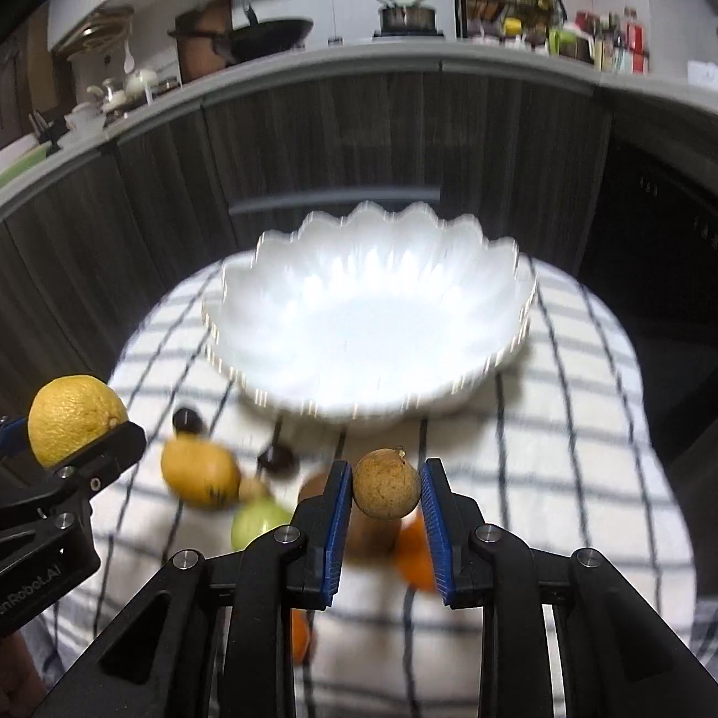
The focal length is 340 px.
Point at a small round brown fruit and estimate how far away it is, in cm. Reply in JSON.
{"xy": [384, 479], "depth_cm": 11.1}
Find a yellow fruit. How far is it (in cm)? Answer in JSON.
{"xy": [200, 469], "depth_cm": 20.0}
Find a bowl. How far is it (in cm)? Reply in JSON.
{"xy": [369, 317], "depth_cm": 33.3}
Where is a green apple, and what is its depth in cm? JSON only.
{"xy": [258, 517], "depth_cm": 17.2}
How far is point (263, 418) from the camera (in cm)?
26.9
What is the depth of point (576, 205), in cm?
69.3
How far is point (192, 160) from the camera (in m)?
0.69
